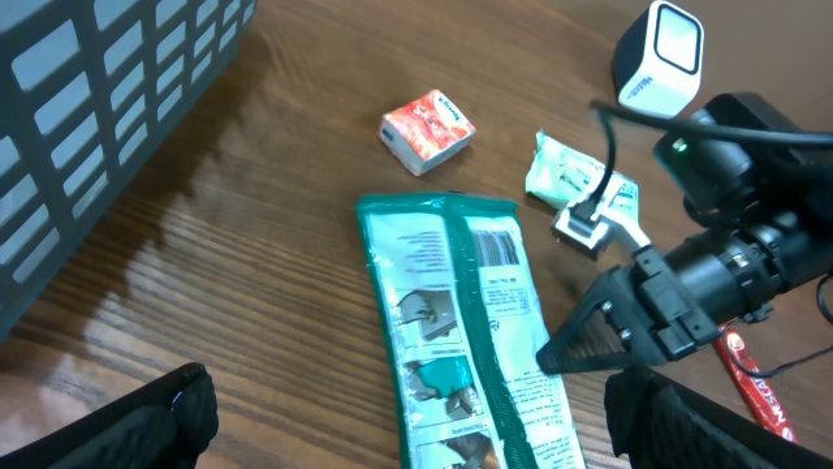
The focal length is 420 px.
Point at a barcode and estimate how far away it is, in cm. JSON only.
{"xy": [492, 241], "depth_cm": 33.7}
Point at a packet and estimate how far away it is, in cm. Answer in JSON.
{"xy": [482, 405], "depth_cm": 28.0}
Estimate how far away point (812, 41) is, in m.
0.59
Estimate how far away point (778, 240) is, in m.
0.25
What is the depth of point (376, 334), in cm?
28.3
